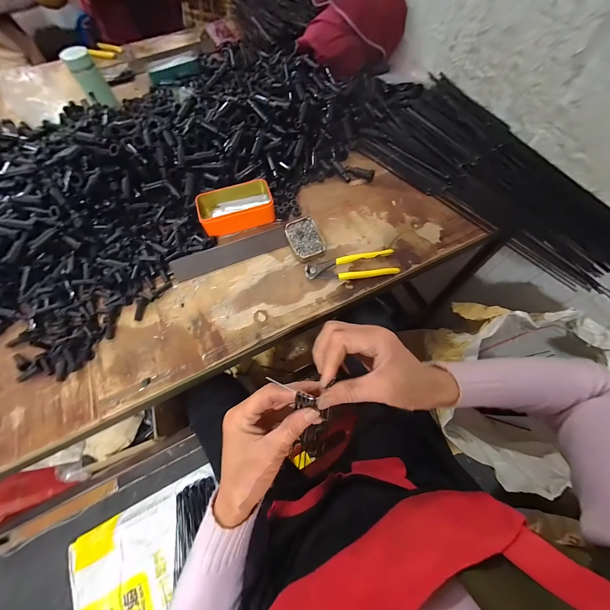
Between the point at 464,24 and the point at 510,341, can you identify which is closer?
the point at 464,24

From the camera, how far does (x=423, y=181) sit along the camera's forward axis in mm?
549

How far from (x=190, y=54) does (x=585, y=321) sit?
1138mm

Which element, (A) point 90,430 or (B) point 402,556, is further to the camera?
(A) point 90,430

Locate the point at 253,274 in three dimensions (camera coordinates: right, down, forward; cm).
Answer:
(-9.5, -5.7, 48.2)

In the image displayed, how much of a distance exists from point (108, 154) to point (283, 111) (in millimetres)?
362

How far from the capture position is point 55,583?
87.1 centimetres

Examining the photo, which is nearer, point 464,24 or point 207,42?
point 464,24

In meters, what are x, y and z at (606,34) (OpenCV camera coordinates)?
(0.435, -0.390, 0.372)

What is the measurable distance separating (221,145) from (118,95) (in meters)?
0.429

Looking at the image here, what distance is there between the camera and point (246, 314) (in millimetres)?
450

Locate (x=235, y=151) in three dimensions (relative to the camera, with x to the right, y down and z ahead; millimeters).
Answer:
(-147, -327, 552)

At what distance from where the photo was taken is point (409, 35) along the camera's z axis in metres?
0.619

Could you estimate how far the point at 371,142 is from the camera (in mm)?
601

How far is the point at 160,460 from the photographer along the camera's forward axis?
0.985 metres

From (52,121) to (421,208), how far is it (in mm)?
880

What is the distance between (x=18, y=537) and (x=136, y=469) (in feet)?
1.359

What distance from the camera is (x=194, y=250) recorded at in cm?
49.3

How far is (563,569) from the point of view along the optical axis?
0.543 ft

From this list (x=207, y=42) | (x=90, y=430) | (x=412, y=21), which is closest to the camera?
(x=90, y=430)

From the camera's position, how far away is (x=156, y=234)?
51.7cm

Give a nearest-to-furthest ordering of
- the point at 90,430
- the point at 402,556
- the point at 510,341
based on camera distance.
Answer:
1. the point at 402,556
2. the point at 90,430
3. the point at 510,341

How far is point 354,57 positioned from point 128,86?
2.033 feet
